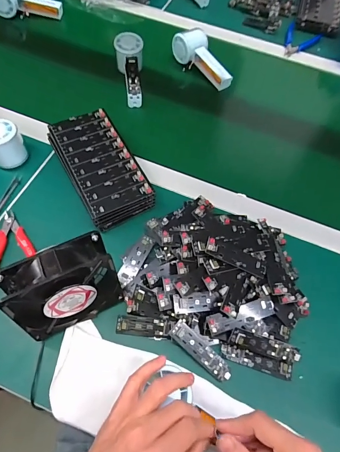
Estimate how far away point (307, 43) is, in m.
0.727
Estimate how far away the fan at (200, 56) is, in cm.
65.1
